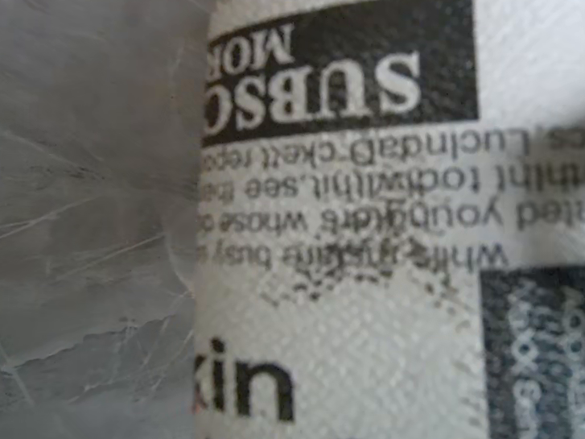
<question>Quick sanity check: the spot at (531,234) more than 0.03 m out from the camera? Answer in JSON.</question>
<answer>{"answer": true}</answer>
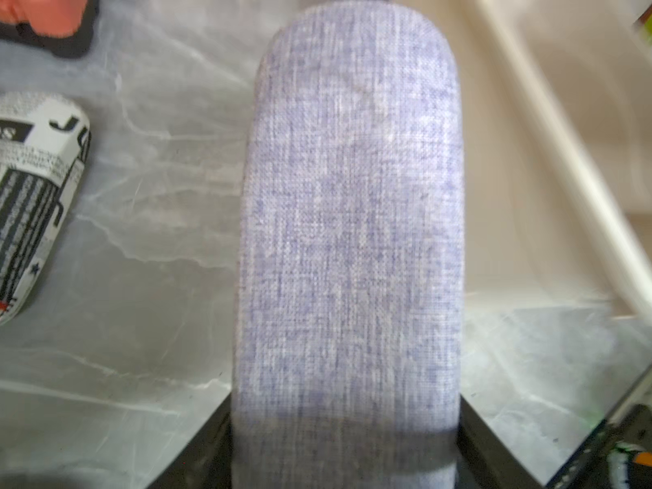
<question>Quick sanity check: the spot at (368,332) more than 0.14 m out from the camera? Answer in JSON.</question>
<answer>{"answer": false}</answer>
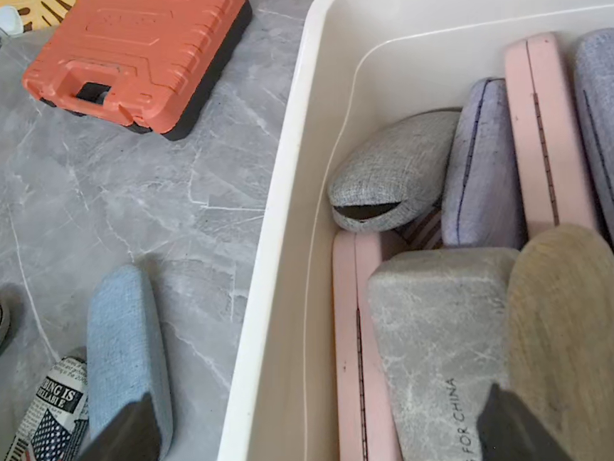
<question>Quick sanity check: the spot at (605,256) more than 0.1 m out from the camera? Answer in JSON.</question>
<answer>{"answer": true}</answer>
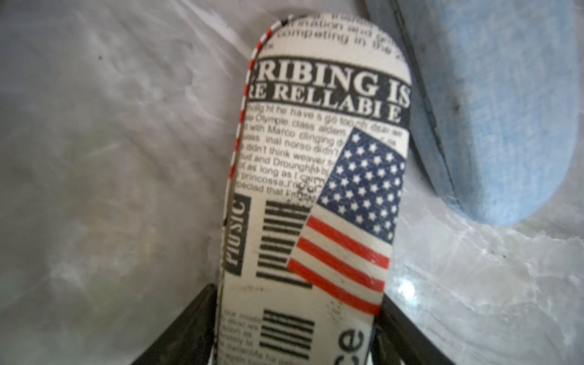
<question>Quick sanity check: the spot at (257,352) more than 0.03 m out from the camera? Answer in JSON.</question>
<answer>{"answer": true}</answer>
